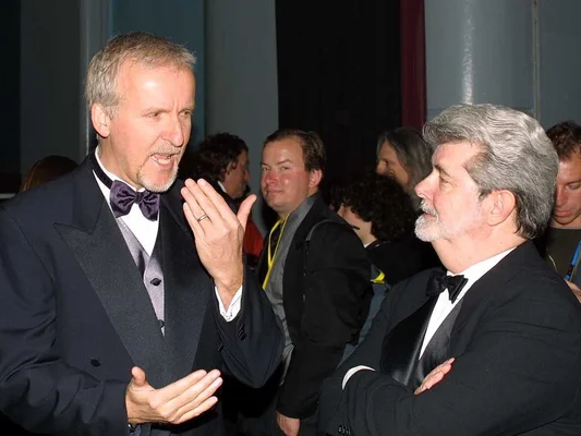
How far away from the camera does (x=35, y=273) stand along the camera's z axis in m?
2.19

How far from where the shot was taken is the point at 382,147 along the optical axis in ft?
16.5

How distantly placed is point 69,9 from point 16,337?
17.7ft

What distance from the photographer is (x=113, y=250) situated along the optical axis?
2.31 meters

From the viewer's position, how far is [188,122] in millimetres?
2382

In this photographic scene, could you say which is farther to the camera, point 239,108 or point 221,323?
point 239,108

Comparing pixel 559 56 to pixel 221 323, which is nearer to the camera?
pixel 221 323

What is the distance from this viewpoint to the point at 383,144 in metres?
5.05

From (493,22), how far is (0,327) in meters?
4.18

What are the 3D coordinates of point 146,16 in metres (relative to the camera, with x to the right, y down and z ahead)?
(-1.22, -1.70, 7.36)

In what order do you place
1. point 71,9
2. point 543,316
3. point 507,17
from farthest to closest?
point 71,9, point 507,17, point 543,316

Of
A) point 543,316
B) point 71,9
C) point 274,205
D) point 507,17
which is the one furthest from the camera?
point 71,9

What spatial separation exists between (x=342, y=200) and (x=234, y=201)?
128cm

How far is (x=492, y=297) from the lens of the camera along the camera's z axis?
7.47 ft

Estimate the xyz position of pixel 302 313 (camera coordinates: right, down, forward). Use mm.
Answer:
(51, 405, 3697)

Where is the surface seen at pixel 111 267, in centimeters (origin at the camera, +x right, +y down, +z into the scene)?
(-47, 13, 228)

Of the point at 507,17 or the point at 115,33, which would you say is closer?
the point at 507,17

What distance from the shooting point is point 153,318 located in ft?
7.47

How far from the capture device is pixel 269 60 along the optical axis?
730 centimetres

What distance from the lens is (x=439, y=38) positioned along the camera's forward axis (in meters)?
5.67

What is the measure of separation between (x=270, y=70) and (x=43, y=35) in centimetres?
185

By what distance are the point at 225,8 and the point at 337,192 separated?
11.0 ft

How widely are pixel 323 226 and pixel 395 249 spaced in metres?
0.60
